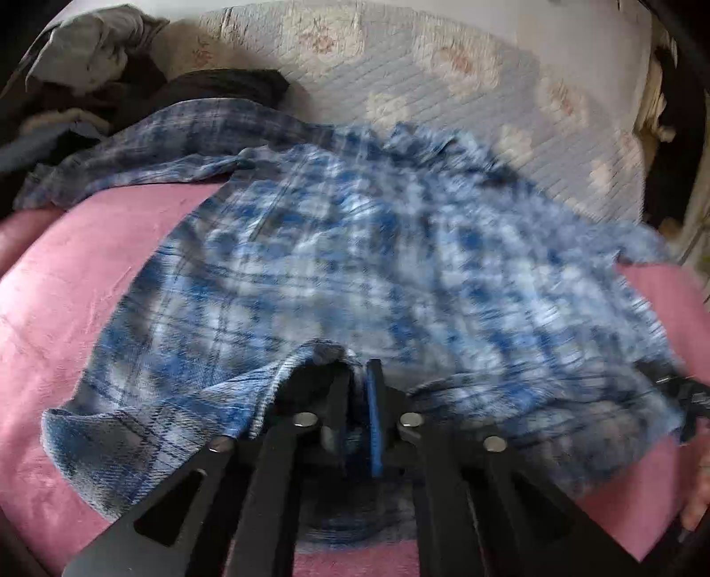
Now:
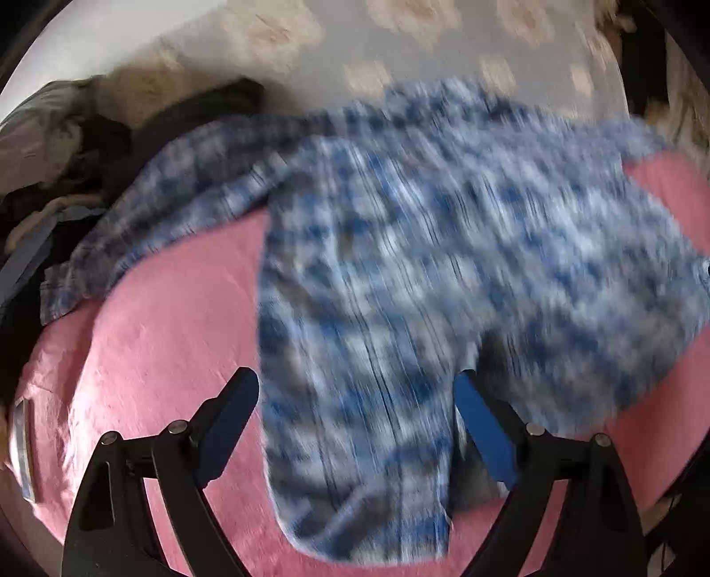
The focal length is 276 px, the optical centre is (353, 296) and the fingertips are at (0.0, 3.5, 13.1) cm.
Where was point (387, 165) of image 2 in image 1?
[355, 182]
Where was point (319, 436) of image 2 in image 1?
[128, 386]
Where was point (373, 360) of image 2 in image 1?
[219, 339]
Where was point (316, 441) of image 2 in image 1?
[123, 388]
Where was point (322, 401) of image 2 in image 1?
[152, 351]
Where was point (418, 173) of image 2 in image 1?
[381, 195]
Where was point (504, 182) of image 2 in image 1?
[471, 227]
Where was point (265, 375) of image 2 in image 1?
[121, 307]
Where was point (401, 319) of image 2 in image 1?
[272, 310]
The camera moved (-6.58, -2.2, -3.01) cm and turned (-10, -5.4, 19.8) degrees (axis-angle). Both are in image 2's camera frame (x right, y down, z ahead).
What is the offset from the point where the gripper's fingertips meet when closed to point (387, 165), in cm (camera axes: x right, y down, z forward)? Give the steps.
Match in image 1: (355, 182)
Lens distortion: too large to triangulate
Estimated depth ≈ 30.4 cm
Right of the camera ≈ 4.1 cm
Down from the camera ≈ -15.7 cm
From the fingertips = (right, down, depth) - fingertips = (4.1, -15.7, 30.4) - (0.0, 3.5, 13.1) = (4.1, -19.2, 17.3) cm
Is that point where the fingertips would close? no
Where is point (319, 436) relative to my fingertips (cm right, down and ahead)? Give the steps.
Match in image 1: (128, 386)
Lens distortion: too large to triangulate
Estimated depth ≈ 14.6 cm
Right of the camera ≈ -2.0 cm
Down from the camera ≈ 8.3 cm
From the fingertips = (right, down, depth) - fingertips = (-2.0, 8.3, 14.6) - (0.0, 3.5, 13.1) = (-2.0, 4.8, 1.5) cm
Is that point where the fingertips would close? no
